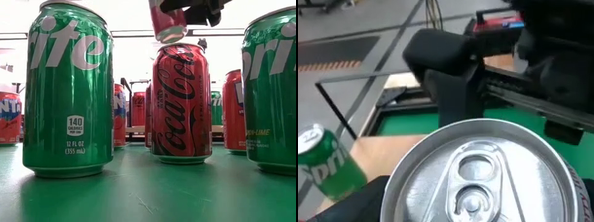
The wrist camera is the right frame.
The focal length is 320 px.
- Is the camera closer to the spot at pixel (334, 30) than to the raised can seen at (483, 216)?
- no
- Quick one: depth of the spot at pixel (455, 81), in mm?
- approx. 161 millimetres
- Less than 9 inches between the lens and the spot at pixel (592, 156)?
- no
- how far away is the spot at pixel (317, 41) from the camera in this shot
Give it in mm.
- approx. 3421 millimetres
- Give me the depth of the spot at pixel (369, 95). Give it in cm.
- approx. 238.2 centimetres
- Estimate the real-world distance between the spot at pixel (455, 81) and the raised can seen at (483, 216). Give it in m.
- approx. 0.092 metres
